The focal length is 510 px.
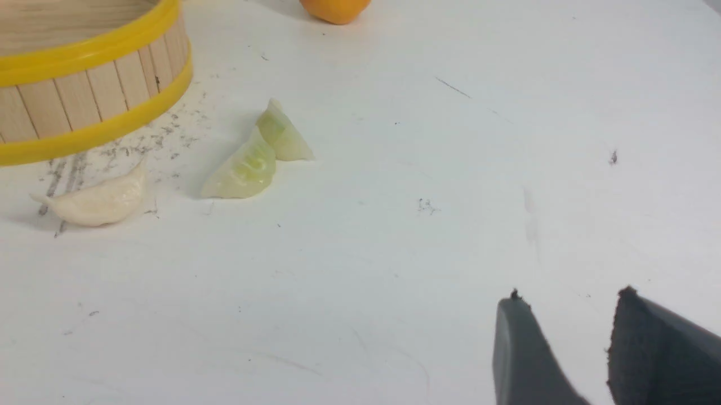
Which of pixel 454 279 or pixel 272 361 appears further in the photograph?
pixel 454 279

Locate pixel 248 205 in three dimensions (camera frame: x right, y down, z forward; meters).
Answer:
(-0.074, -0.004, 0.308)

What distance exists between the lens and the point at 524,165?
1.150 feet

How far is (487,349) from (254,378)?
0.358 ft

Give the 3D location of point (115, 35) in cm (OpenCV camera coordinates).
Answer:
(-15.7, -10.8, 31.4)

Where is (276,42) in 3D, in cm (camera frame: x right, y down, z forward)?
(-8.6, -15.3, 46.1)

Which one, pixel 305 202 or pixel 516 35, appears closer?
pixel 305 202

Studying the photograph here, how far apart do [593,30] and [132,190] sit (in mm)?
455

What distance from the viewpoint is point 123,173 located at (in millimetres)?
322

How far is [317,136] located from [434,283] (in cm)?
14.7

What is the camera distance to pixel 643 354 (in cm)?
9.4

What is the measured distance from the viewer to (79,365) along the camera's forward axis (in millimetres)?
227

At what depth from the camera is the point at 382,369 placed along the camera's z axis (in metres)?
0.235

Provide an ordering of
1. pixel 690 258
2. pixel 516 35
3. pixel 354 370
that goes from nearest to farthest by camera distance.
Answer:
pixel 354 370 < pixel 690 258 < pixel 516 35

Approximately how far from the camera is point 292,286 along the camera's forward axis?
0.872ft

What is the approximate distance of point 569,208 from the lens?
32.1 cm

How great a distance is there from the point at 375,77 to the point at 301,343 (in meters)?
0.256

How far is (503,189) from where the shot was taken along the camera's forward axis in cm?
33.0

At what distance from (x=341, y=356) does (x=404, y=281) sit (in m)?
0.055

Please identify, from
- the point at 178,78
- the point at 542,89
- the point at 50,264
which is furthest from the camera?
the point at 542,89

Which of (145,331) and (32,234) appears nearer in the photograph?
(145,331)

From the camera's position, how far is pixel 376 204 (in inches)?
12.36

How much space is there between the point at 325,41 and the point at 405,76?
90 mm
